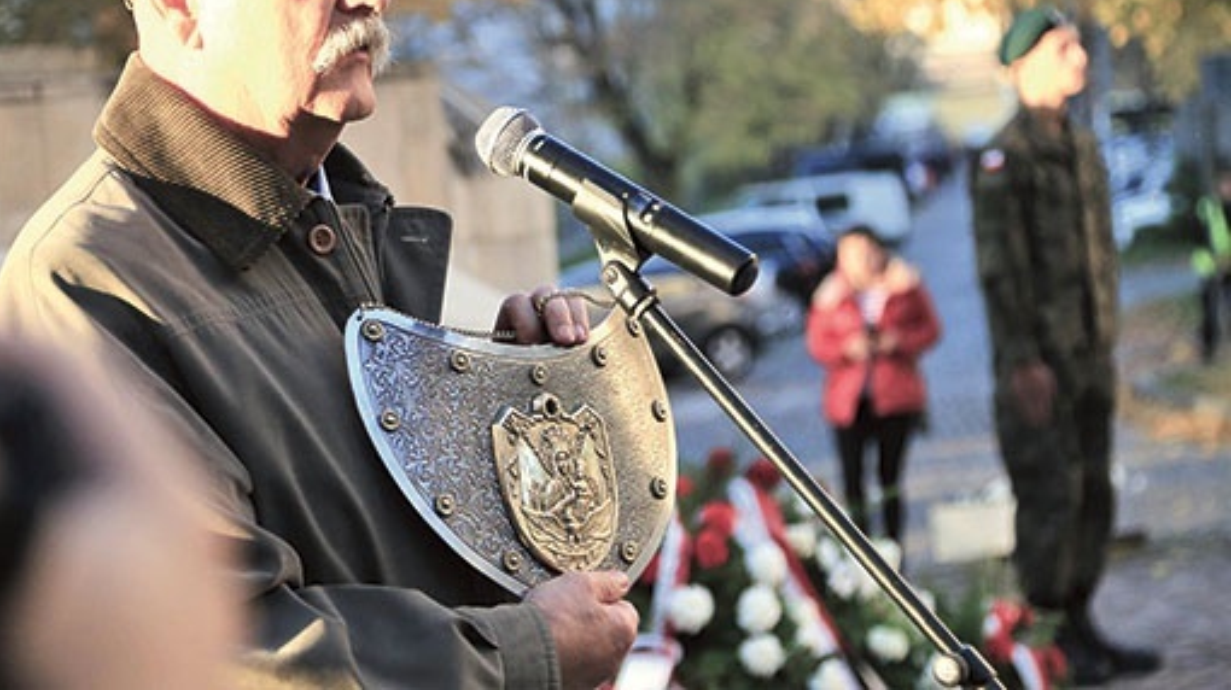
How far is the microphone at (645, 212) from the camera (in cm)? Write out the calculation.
Edge pixels: (482, 123), (748, 290)
Actual size across the view ≈ 34.6 cm
Size in pixels = sqrt((748 - 482)^2 + (290 - 123)^2) = 314 px
Focal length ≈ 2070 px
Depth = focal length * actual size / size in pixels = 2070 * 34.6 / 314 = 228.1 cm
